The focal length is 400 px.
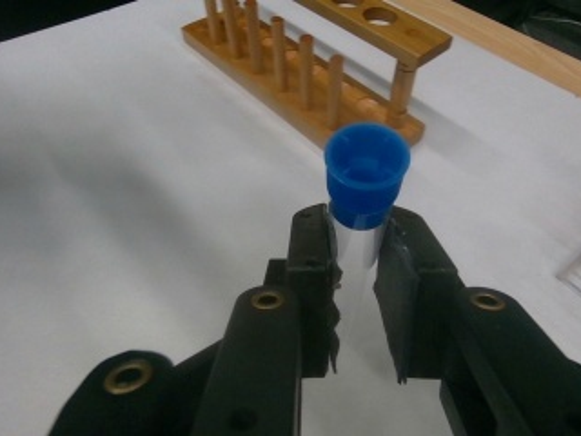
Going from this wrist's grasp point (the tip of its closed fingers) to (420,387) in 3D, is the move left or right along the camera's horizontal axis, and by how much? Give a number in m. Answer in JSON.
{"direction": "right", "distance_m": 0.050}

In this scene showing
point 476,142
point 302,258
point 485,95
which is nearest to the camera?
point 302,258

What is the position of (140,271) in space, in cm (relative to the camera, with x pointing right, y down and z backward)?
(-8.9, 3.2, -24.2)

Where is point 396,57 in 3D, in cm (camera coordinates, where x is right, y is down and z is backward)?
(6.5, -9.8, -23.6)

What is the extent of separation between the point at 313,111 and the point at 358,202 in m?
0.25

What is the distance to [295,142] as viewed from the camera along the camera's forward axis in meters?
0.30

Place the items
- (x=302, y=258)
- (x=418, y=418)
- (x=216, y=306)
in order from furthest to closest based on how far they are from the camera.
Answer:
1. (x=216, y=306)
2. (x=418, y=418)
3. (x=302, y=258)

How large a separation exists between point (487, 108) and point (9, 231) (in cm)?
36.7

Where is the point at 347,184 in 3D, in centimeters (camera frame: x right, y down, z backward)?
(1.0, -0.6, -6.7)

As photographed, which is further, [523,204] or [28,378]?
[523,204]

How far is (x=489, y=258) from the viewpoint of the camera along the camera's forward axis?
24.1 centimetres

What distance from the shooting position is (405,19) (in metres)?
0.25

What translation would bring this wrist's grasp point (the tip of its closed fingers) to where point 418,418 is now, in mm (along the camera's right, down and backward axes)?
(47, 92, -78)

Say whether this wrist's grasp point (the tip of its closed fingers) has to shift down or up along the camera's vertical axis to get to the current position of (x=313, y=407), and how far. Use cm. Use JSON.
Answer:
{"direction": "down", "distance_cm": 8.7}

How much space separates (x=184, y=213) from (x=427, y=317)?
217 millimetres

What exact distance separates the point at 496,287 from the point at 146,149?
0.26 metres

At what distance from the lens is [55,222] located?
266mm

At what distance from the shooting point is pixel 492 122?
1.033 ft

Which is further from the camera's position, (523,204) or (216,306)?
(523,204)

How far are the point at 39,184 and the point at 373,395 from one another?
0.26 meters

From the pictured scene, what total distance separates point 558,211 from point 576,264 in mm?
43

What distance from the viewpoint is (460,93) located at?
338 mm

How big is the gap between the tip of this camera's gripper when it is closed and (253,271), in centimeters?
13.6

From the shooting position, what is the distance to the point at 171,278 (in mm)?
239

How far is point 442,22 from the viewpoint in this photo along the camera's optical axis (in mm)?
447

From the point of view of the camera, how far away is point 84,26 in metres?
0.41

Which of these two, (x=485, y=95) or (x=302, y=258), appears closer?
(x=302, y=258)
